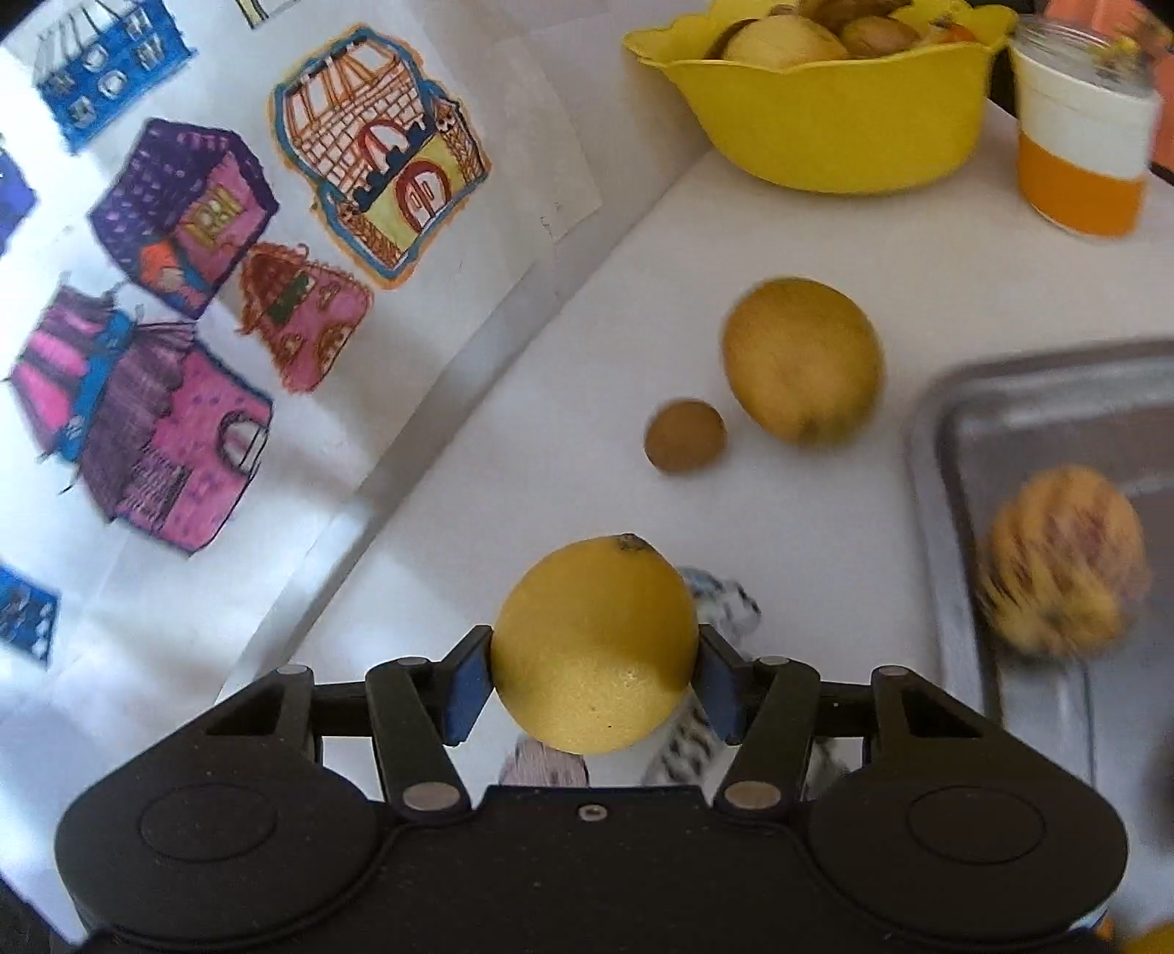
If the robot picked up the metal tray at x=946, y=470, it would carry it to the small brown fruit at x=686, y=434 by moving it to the left in the frame.
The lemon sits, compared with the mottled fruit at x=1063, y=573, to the left in the photo.
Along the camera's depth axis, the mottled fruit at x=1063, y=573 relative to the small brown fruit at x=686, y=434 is closer.
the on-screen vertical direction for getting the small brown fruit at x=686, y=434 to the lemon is down
